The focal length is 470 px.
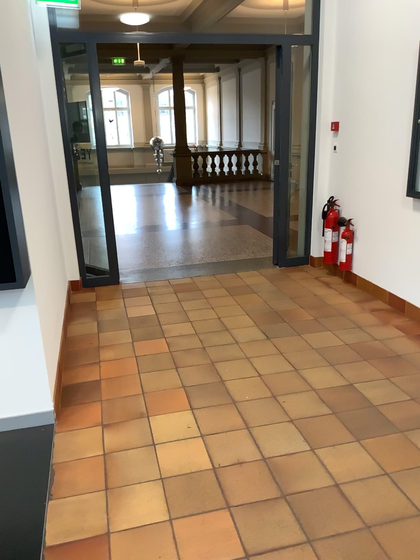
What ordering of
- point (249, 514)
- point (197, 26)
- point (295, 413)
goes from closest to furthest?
point (249, 514) < point (295, 413) < point (197, 26)

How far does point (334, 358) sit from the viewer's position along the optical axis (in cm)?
319

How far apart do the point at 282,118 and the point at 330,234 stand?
1.30 metres

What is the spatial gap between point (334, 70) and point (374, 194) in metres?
1.43

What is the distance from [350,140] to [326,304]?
5.31ft

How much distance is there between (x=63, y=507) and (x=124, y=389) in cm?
93

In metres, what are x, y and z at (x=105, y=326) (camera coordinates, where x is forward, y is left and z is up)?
(3.79, 0.85, -0.42)

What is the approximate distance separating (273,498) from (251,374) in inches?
42.0

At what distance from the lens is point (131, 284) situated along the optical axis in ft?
15.4

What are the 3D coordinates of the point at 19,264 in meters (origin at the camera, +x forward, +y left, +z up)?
(2.11, 0.86, 0.04)

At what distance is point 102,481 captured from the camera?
2.12m

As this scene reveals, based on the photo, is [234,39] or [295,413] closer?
[295,413]

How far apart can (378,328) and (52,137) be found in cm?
321

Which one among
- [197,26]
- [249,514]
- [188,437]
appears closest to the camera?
[249,514]

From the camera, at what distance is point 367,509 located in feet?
6.36

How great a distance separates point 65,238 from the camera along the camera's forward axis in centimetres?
413

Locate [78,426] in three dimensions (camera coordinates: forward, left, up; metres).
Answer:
(2.52, 0.71, -0.83)

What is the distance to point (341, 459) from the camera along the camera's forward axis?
2227mm

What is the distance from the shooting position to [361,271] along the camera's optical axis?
4.48 meters

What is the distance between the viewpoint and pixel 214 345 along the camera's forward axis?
3428mm

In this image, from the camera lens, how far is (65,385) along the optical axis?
2.94 m

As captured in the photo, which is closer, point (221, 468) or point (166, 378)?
point (221, 468)

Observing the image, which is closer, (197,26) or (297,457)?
(297,457)
